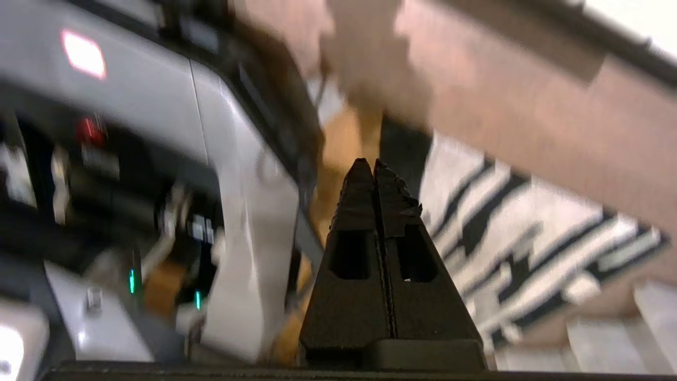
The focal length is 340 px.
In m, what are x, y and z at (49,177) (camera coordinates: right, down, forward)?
(-0.345, -0.017, 0.398)

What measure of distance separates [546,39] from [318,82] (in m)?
0.325

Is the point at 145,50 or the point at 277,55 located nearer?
the point at 145,50

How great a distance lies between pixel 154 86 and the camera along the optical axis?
0.969ft

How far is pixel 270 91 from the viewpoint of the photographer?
0.367 m

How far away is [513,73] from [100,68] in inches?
19.79

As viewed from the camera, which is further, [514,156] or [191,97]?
[514,156]

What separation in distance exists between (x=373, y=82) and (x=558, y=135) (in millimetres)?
305

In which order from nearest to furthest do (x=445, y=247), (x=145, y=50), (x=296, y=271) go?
(x=145, y=50) < (x=296, y=271) < (x=445, y=247)

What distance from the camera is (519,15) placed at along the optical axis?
17.63 inches

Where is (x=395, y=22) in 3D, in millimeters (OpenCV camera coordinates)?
(75, -232, 466)

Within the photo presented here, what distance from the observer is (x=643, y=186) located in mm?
559

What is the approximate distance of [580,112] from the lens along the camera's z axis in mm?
512

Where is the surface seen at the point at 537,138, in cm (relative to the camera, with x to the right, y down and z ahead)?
(31.4, -8.4, 54.0)

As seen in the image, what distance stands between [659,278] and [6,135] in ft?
3.425

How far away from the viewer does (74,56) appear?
286 millimetres

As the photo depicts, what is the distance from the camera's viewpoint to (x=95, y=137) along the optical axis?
34.1 centimetres

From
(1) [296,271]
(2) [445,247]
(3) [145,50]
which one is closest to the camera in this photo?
(3) [145,50]

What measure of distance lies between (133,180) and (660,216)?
814 millimetres

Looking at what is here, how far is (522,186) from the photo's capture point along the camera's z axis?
0.581 meters

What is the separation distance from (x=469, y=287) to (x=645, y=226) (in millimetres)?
326

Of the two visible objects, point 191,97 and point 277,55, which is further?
point 277,55

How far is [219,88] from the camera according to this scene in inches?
11.49
